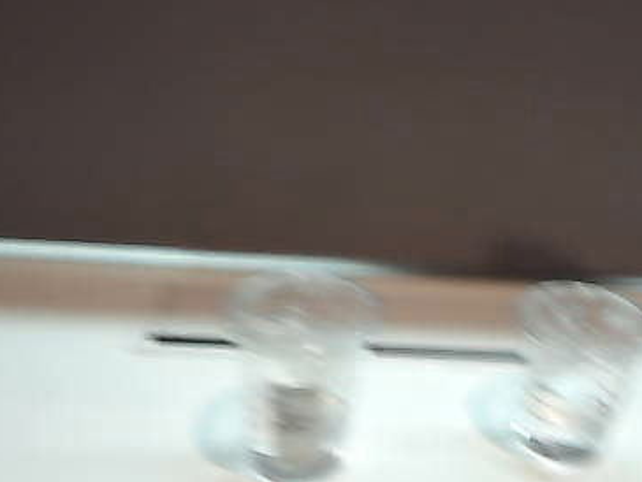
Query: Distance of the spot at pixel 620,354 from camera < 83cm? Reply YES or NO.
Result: YES
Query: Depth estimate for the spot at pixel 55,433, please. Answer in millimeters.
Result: Approximately 557mm
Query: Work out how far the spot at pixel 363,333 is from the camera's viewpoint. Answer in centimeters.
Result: Approximately 46.7cm
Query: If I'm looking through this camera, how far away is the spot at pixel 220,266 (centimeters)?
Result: Approximately 78.6cm
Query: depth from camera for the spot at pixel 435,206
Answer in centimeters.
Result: Approximately 73.1cm
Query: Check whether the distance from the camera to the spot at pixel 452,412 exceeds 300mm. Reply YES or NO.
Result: YES
